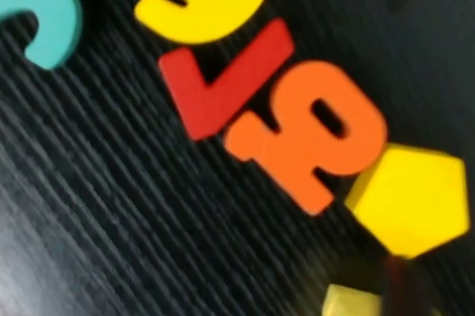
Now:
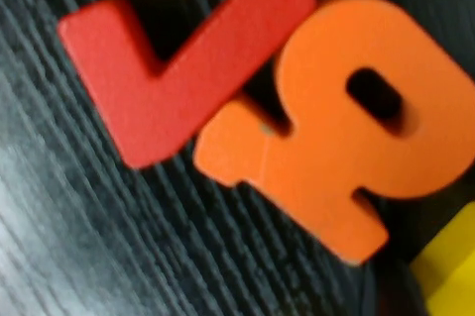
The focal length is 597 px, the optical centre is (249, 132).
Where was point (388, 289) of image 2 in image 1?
on the gripper
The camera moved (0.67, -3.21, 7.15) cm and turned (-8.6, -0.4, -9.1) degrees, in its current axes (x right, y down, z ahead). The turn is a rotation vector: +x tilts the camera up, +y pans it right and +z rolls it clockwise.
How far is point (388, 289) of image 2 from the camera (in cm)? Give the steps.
Match in image 1: it moves with the camera, so can't triangulate
Depth by eye ≈ 9.6 cm
